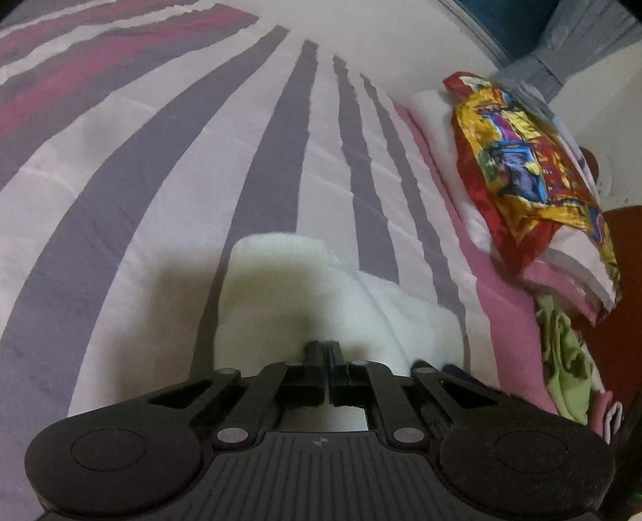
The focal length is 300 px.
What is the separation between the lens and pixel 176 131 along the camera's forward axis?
0.693 ft

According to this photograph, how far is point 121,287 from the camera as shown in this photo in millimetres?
132

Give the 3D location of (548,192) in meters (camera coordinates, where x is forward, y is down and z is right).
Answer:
(0.384, -0.143, 0.383)

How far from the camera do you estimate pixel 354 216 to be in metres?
0.280

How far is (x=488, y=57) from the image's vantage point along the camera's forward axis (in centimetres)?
72.1

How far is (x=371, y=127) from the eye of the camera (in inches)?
19.41

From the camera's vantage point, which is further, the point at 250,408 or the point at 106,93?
the point at 106,93

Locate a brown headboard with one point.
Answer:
(627, 257)

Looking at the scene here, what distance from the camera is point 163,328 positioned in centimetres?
13.7

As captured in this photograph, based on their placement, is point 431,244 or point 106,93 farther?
point 431,244

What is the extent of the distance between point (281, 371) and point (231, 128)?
0.806 feet

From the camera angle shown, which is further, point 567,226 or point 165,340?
point 567,226

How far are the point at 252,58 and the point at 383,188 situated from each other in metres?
0.333

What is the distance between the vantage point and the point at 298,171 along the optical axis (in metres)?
0.272

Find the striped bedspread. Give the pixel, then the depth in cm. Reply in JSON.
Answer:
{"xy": [160, 160], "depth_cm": 18.7}

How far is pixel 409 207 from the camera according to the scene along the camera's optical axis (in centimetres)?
37.7

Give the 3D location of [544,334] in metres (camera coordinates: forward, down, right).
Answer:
(0.480, 0.116, 0.455)

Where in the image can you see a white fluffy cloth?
[304,292]

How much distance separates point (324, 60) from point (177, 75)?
537mm

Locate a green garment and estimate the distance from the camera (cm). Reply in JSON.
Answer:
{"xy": [562, 360], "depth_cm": 41.5}

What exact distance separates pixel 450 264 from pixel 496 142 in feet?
1.051
